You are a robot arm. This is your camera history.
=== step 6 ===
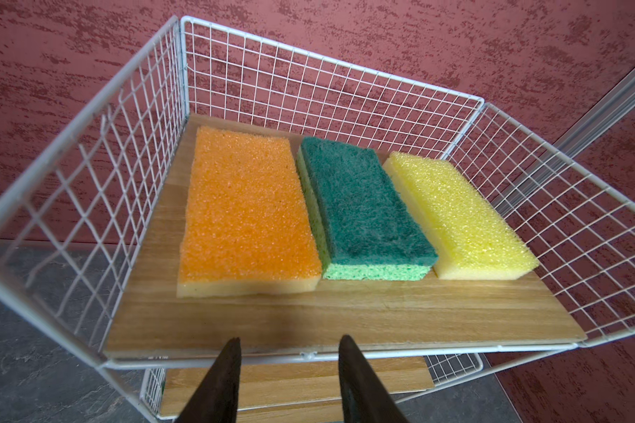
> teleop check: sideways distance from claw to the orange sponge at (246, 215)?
Left: 0.022 meters
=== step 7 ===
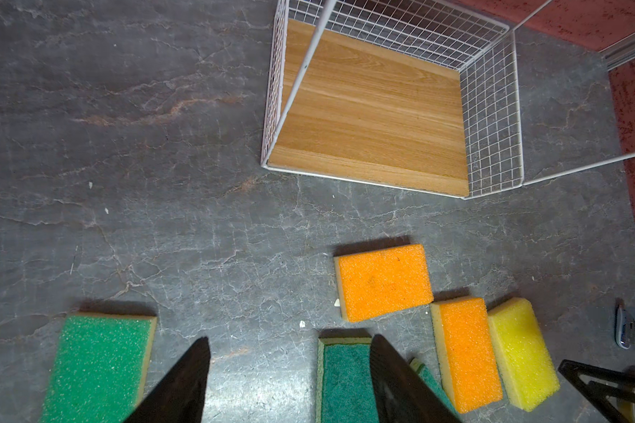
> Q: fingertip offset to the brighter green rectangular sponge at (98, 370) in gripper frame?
Left: 0.163 meters; down: 0.118 meters; forward: 0.069 meters
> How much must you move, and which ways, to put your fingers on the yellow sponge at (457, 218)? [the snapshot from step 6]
Right: 0.126 meters; up: 0.004 meters; forward: 0.095 meters
